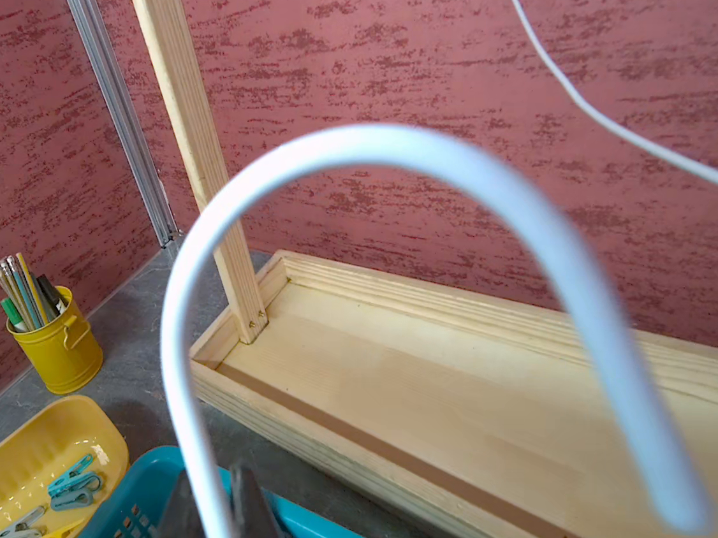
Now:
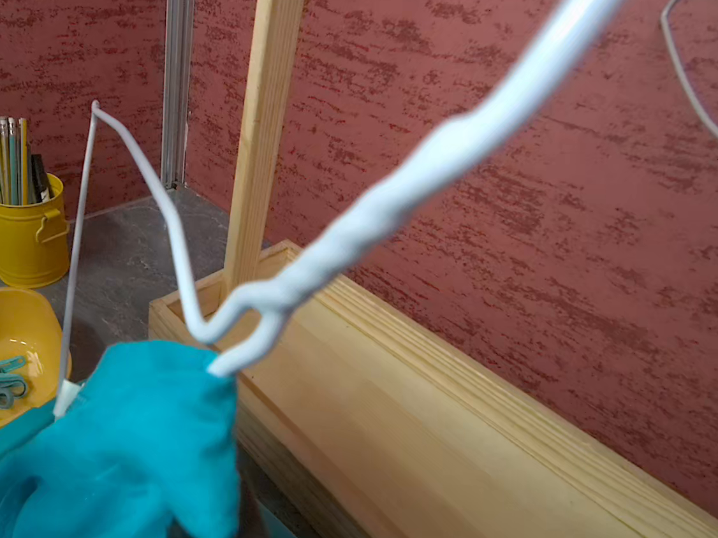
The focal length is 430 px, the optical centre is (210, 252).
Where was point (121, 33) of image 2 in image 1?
[73, 136]
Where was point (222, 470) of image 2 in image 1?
moved
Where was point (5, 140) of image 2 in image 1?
[11, 278]
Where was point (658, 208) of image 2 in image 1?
[569, 102]
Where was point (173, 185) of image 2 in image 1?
[170, 237]
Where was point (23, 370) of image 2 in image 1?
[94, 465]
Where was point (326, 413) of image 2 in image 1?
[360, 395]
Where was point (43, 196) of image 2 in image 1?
[59, 308]
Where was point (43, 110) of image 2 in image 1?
[34, 231]
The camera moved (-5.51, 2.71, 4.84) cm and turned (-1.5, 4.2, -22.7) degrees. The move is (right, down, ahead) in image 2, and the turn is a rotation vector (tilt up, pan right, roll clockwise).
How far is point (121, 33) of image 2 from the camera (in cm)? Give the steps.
Match in image 1: (73, 136)
Lens distortion: small, but non-square pixels can throw off triangulation
Depth: about 68.8 cm
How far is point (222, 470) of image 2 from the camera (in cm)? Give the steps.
Match in image 1: it moved, so can't triangulate
Depth: about 7.8 cm
